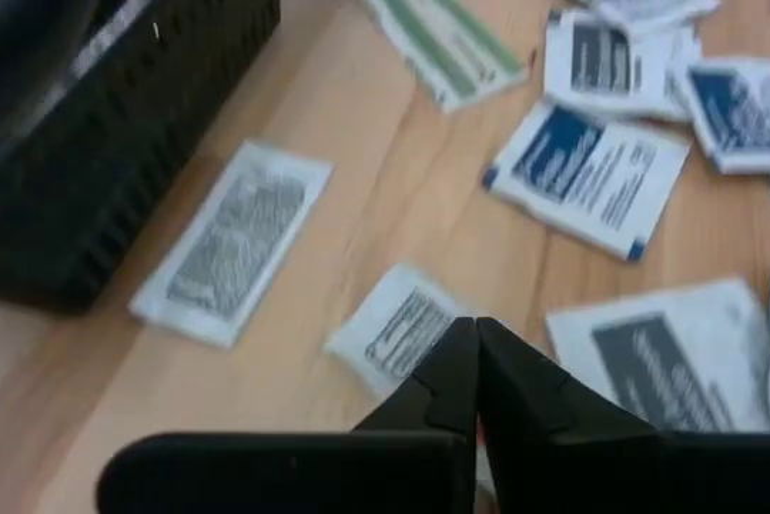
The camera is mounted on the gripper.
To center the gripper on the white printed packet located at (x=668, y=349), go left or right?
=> Right, I think.
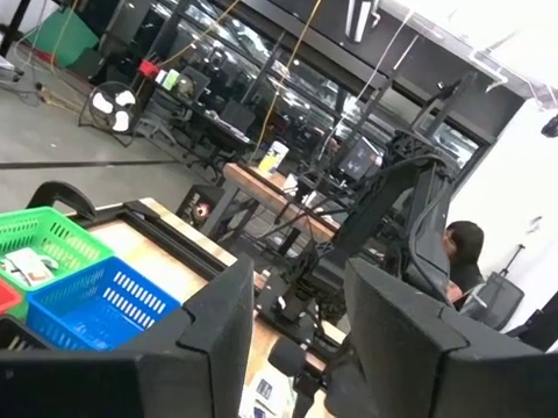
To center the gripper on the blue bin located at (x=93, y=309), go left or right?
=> Left, I think.
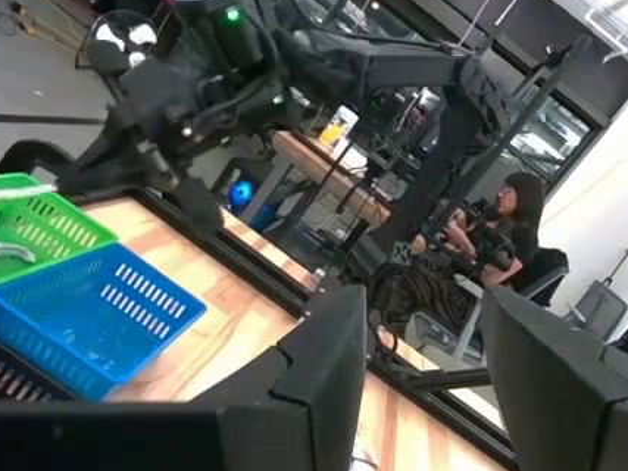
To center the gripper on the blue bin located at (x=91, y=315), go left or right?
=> Left, I think.
